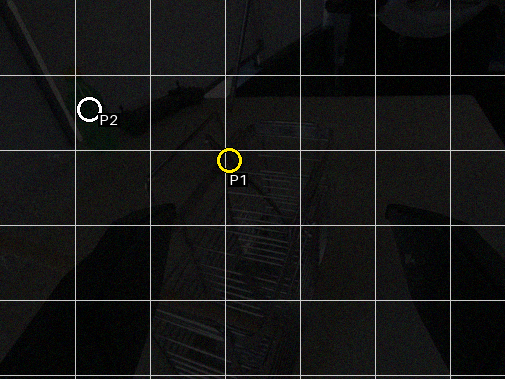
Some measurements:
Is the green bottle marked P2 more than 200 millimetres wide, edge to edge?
nope
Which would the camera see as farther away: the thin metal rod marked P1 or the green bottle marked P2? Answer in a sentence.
Out of the thin metal rod marked P1 and the green bottle marked P2, the one further from the camera is the green bottle.
